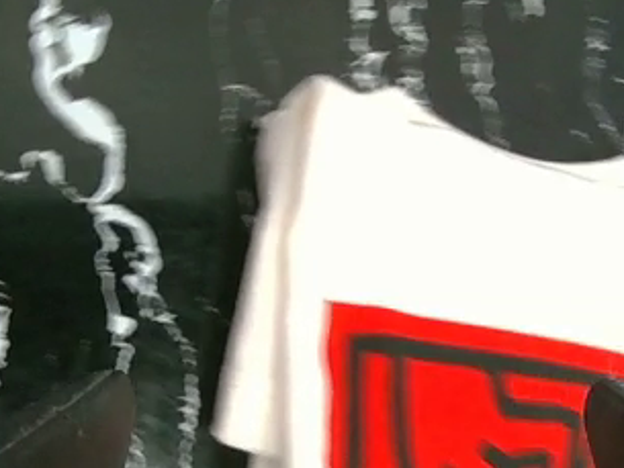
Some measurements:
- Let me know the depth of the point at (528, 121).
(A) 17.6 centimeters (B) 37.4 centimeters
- (B) 37.4 centimeters
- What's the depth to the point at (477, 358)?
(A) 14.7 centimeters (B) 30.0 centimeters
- (B) 30.0 centimeters
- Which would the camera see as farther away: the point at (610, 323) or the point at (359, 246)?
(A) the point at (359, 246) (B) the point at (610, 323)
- (B) the point at (610, 323)
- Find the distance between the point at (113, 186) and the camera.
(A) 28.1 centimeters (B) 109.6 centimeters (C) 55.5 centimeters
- (A) 28.1 centimeters
